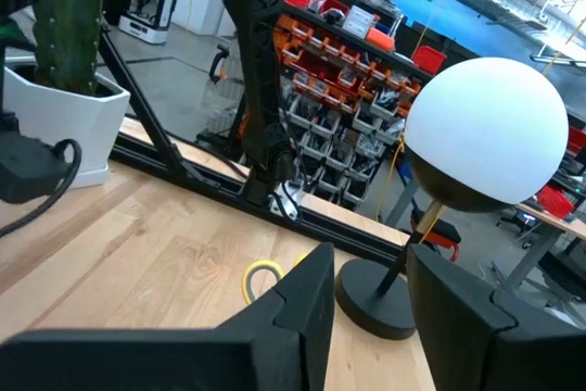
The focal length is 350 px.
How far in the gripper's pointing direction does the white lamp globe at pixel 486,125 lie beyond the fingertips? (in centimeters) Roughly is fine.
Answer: ~31 centimeters
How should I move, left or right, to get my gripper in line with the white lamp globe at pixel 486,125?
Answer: Right
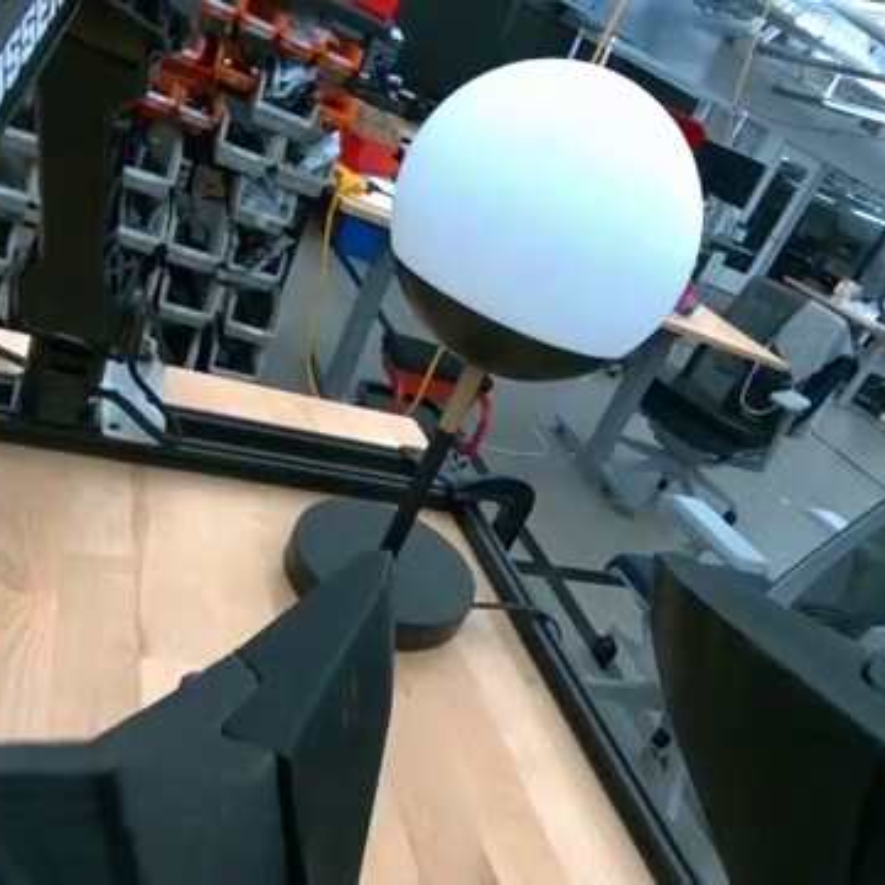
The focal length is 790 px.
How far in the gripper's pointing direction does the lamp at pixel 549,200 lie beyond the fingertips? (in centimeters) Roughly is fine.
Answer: ~37 centimeters
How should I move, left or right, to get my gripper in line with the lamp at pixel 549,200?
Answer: Right
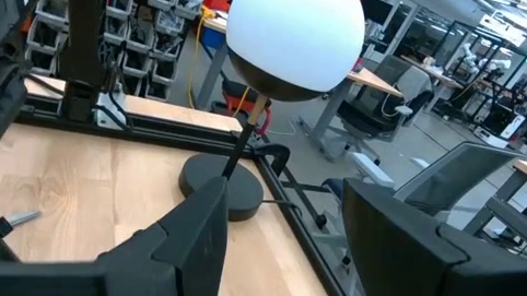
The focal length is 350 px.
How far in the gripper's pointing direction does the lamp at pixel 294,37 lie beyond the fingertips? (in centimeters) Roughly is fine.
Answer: ~37 centimeters
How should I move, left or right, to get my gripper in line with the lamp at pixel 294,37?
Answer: Right
